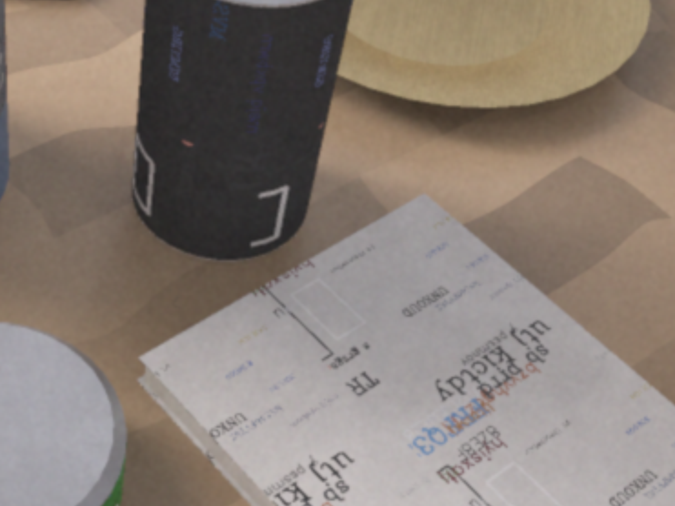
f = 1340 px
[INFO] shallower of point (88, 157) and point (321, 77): point (321, 77)
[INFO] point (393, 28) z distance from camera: 58 cm
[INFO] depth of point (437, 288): 47 cm
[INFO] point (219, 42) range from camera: 41 cm
